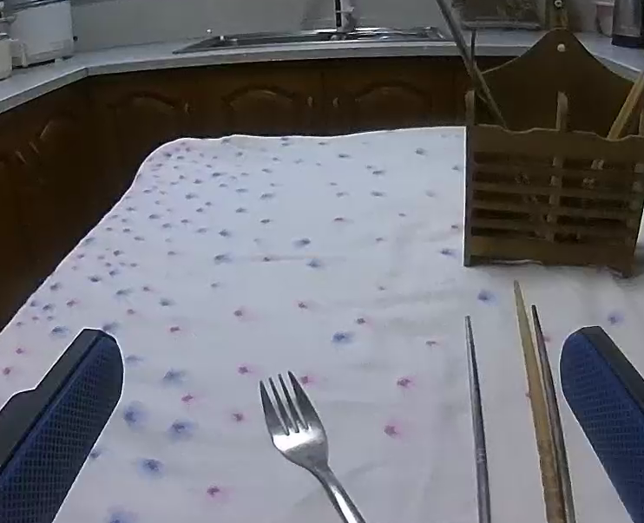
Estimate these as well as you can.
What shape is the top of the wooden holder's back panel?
It rises from both sides to a rounded peak in the middle.
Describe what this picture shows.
In a kitchen, a fork and some chopsticks lie on a white cloth with small blue and pink flowers, near a slatted wooden holder, with blue gripper fingers at the sides and a sink behind.
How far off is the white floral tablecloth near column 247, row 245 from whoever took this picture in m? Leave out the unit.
0.489
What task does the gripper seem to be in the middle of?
Probably sorting or putting away utensils
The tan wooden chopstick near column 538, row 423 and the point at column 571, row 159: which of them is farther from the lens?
point at column 571, row 159
